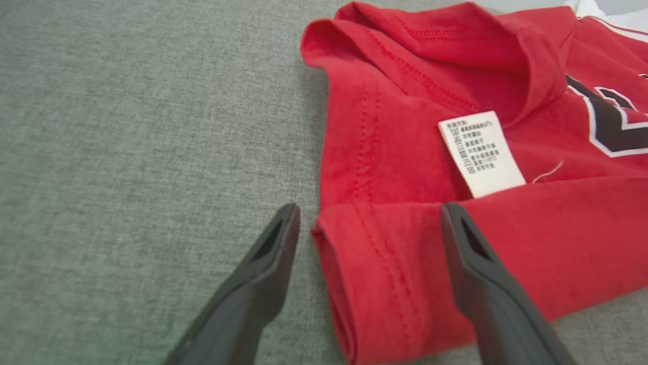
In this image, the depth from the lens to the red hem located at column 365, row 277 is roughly 3.7 inches.
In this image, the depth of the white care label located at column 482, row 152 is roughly 5.1 inches.
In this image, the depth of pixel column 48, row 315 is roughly 3.5 inches.
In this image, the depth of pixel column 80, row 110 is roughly 5.1 inches.
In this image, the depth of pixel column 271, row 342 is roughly 3.6 inches.
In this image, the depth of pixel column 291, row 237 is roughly 3.7 inches.
